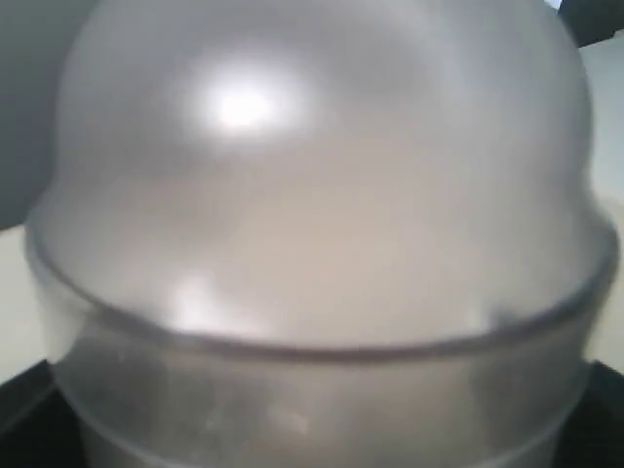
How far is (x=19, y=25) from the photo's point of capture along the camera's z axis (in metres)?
0.682

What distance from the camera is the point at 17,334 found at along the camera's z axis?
17.24 inches

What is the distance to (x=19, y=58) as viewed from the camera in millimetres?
700
